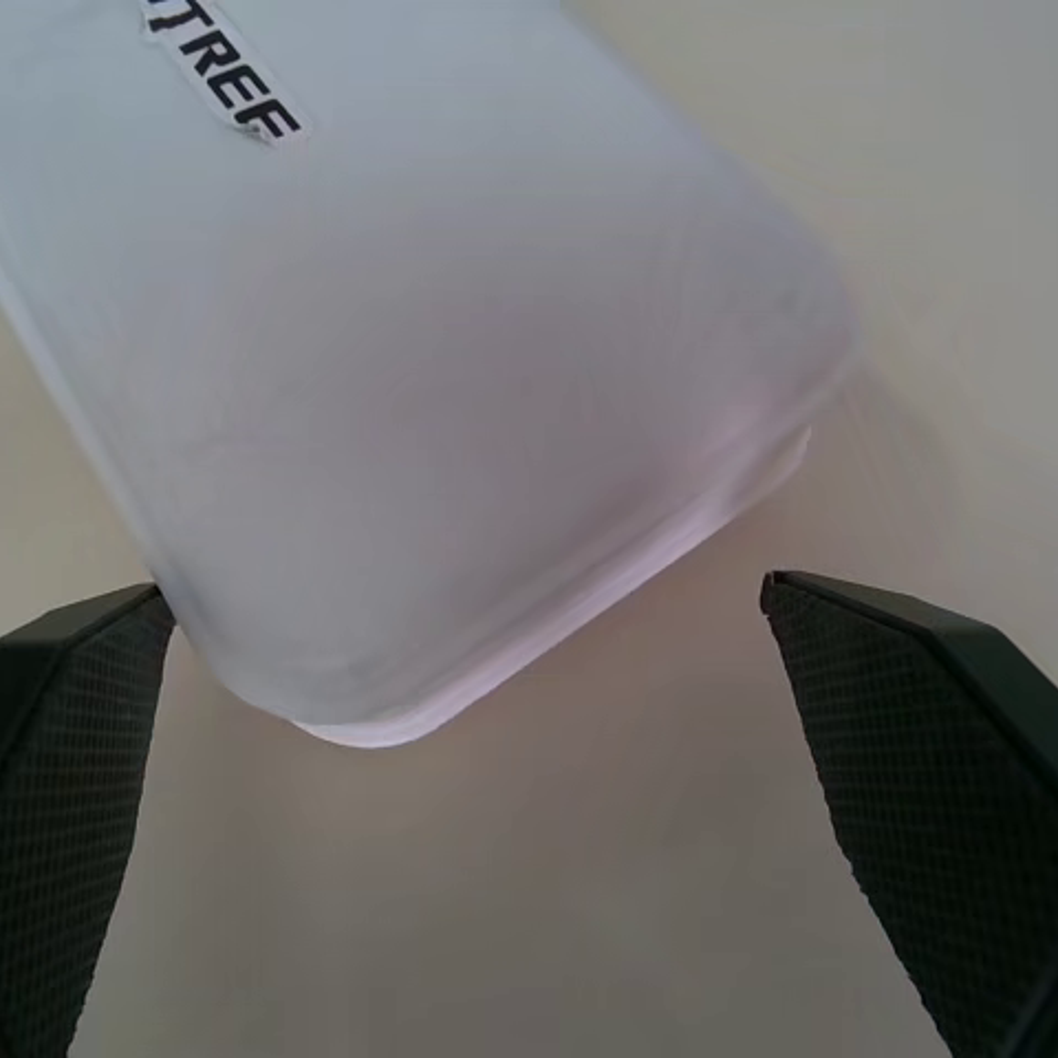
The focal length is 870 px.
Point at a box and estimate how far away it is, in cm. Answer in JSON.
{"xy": [441, 329], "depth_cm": 10.5}
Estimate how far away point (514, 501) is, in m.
0.092
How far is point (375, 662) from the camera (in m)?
0.086
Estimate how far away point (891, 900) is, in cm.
7.7
